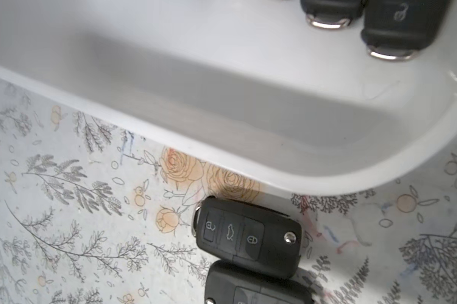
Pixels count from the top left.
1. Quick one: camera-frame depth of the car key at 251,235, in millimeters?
143 millimeters.
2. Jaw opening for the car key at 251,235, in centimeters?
Best guess: 3.4 centimeters.
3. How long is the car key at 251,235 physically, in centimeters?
Roughly 6.8 centimeters.
